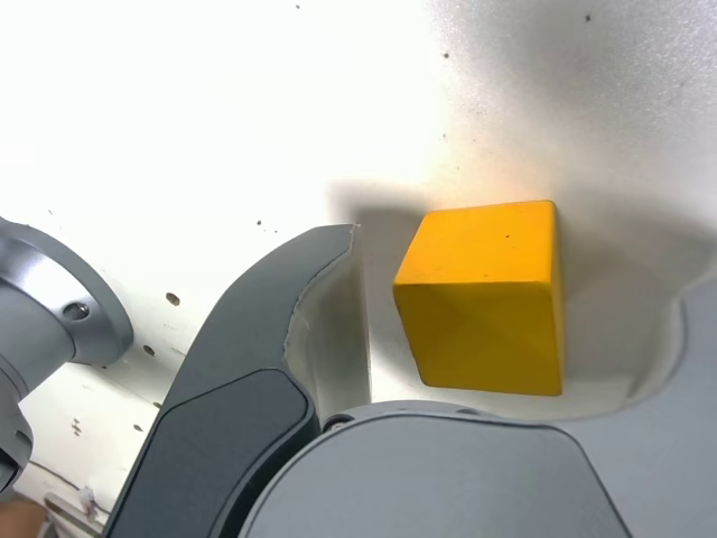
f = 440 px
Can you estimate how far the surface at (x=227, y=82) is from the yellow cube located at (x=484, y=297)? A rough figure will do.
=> about 11 centimetres
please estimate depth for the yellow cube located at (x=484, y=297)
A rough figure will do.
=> about 11 centimetres
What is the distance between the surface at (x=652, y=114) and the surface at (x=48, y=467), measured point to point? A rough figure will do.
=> about 76 centimetres
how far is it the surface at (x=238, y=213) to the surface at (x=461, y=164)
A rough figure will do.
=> about 9 centimetres
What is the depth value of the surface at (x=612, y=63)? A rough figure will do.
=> about 10 centimetres
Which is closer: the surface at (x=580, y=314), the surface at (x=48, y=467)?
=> the surface at (x=580, y=314)
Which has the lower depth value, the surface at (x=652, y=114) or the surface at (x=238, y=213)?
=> the surface at (x=652, y=114)
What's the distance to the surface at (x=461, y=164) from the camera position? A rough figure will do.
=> about 13 centimetres
